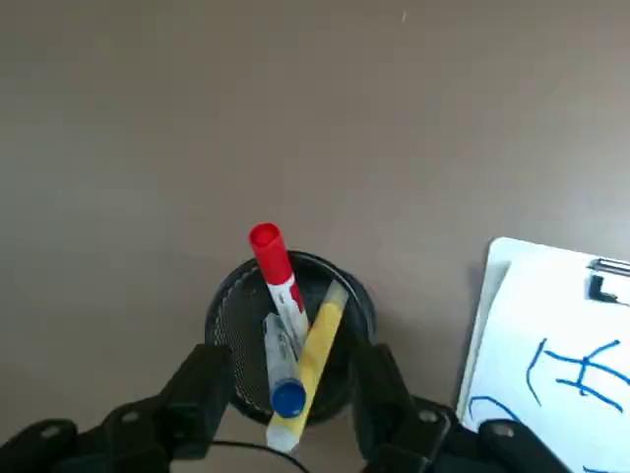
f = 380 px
### Is the red-capped pen at (x=268, y=251) further away from the camera than the surface at (x=150, y=47)? (yes/no)
No

### Less than 34 cm from the camera: is that where the blue pen at (x=286, y=378) is? (yes/no)
Yes

### Find the distance between the surface at (x=305, y=335) and the camera. (Unit: cm)
About 22 cm

### For this image, determine the depth of the surface at (x=39, y=352). (Unit: cm)
About 33 cm

### Tell me the distance between the camera and the surface at (x=468, y=256). (Unit: cm)
About 27 cm

### farther from camera: the surface at (x=285, y=77) or the surface at (x=518, y=356)?
The surface at (x=285, y=77)

### At what distance from the camera does the surface at (x=226, y=155) appear in cm?
About 32 cm

